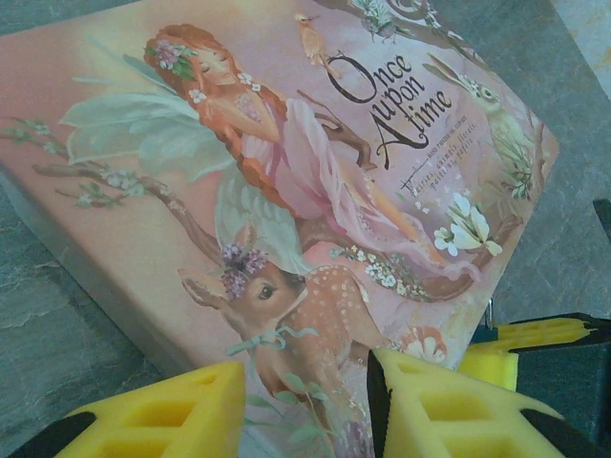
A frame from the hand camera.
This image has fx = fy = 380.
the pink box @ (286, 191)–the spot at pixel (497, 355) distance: 12.3 centimeters
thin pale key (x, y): no thin pale key in this image
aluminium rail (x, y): no aluminium rail in view
